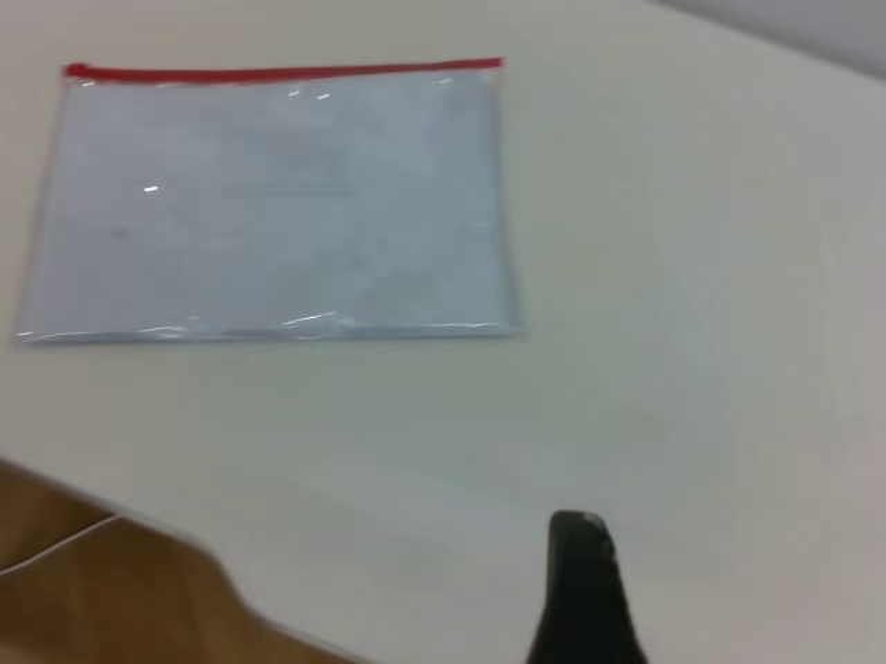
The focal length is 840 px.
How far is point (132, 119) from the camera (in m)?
0.619
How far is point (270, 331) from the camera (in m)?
0.543
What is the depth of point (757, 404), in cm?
55.2
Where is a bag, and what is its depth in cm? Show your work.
Position in the image: (277, 194)
Opposite edges: (39, 205), (500, 196)
Apparent size = sqrt((500 - 39)^2 + (205 - 196)^2) = 461 px
True size: about 31.8 cm
Depth = focal length * true size / apparent size = 840 * 31.8 / 461 = 57.9 cm
